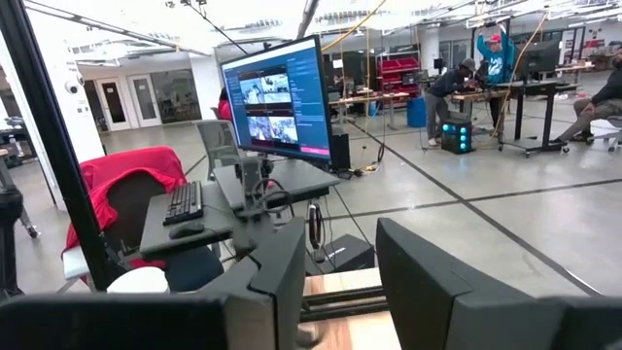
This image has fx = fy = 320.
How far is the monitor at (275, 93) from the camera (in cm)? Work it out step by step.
Real span: about 40.7 cm
Edges: (269, 48), (284, 155)
Span in pixels = sqrt((284 - 269)^2 + (155 - 48)^2) = 108 px
Depth = focal length * real span / span in pixels = 320 * 40.7 / 108 = 120.6 cm
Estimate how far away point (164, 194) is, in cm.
154.9
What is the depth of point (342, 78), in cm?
572.1
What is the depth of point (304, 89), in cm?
107.6
